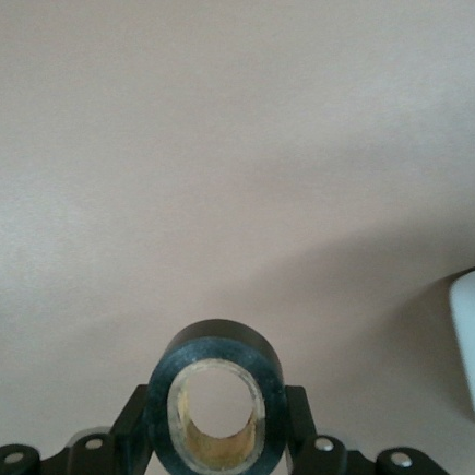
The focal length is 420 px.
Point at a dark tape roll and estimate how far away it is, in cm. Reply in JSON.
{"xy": [212, 464], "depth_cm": 13.9}
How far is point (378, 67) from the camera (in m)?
0.277
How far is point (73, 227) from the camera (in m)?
0.281
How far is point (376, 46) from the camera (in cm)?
27.4
